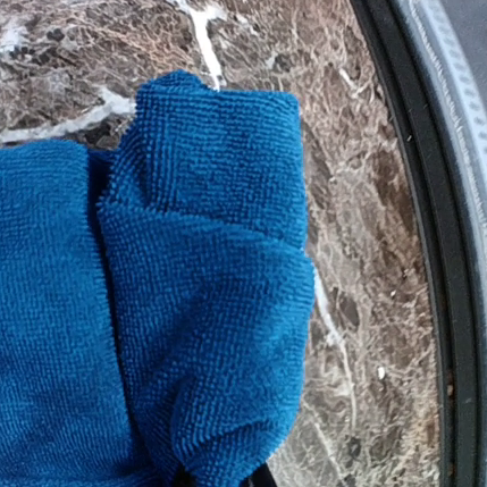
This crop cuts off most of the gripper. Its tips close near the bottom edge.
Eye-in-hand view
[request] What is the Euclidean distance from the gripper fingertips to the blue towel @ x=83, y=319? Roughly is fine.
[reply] 5 cm away.
